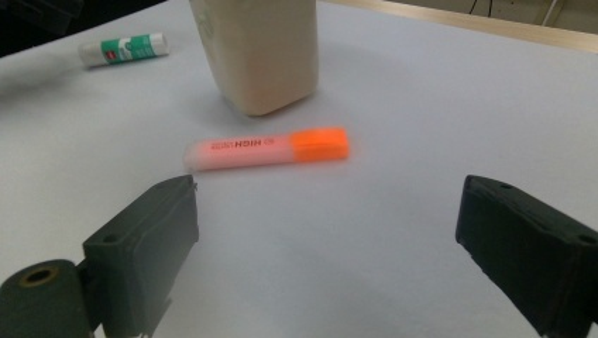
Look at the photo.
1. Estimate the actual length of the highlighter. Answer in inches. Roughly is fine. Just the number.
5
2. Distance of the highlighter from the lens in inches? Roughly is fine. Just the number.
9
